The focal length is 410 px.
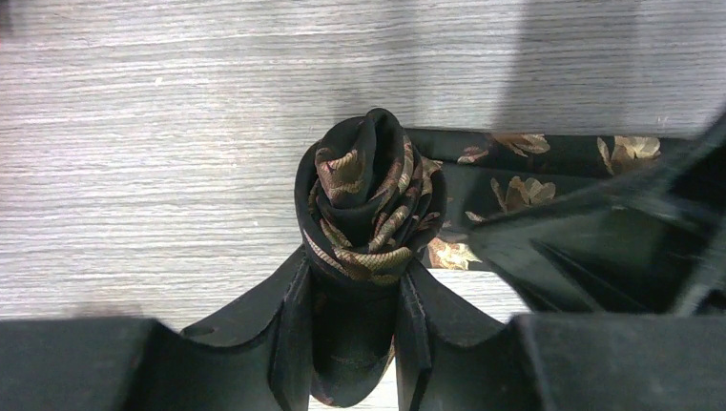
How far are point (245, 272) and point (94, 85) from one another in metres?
0.107

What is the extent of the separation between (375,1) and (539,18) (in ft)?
0.206

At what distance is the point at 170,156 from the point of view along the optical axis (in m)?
0.183

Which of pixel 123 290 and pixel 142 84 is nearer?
pixel 142 84

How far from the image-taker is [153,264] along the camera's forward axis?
210mm

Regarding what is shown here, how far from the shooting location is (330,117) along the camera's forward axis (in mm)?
174

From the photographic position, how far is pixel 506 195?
0.181 metres

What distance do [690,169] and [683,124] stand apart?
11.2 centimetres

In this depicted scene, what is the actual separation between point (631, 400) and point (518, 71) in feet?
0.514

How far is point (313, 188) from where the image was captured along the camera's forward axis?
125mm

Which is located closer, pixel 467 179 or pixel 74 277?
pixel 467 179

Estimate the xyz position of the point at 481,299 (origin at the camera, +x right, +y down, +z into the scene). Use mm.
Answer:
(63, 50, 220)

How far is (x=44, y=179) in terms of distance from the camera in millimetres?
188

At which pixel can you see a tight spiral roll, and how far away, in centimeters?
(370, 194), 12.1 centimeters

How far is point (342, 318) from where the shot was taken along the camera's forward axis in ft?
0.380

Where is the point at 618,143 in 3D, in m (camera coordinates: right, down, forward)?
(0.110, -0.027, 0.177)

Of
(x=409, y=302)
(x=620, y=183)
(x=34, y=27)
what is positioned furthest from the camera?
(x=34, y=27)

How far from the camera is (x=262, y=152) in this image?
0.596ft
